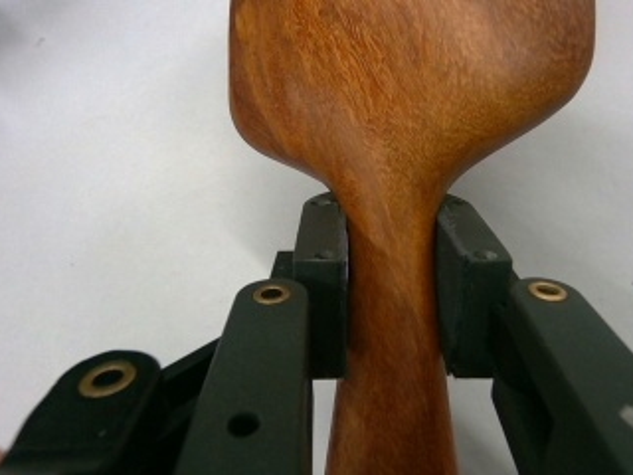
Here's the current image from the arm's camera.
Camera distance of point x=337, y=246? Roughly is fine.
It's about 3 in away.

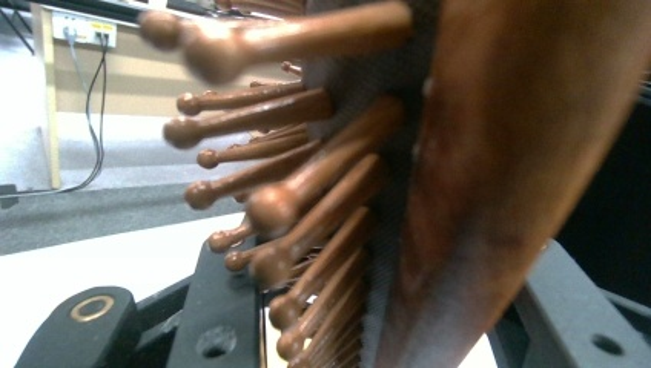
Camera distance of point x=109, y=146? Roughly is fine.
It's about 59 in away.

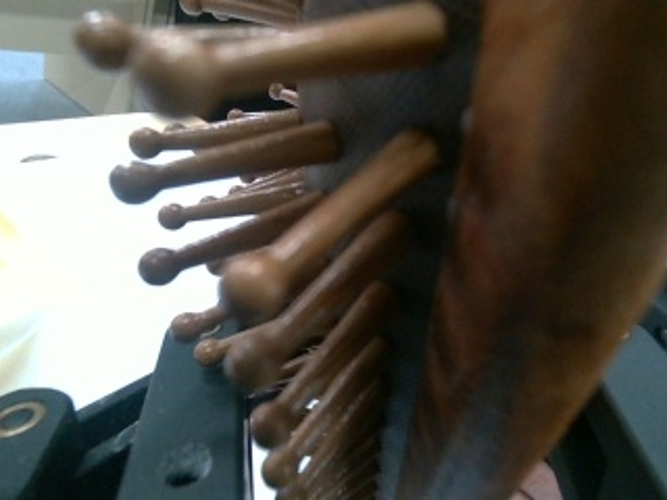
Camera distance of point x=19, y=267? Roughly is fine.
It's about 7 in away.

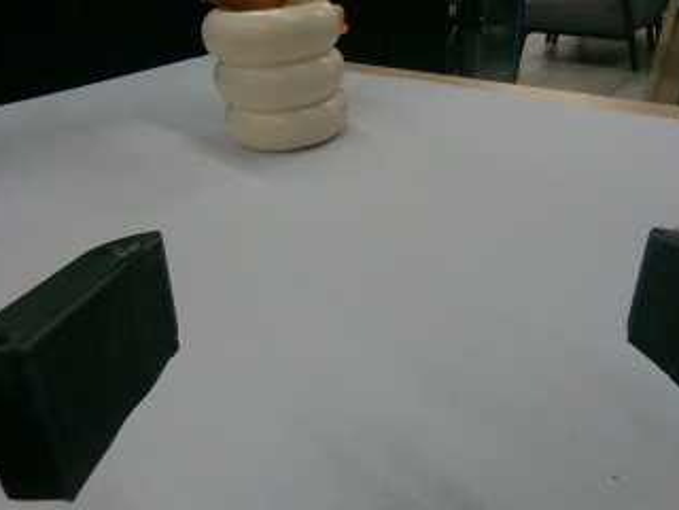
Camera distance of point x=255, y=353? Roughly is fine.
It's about 8 in away.

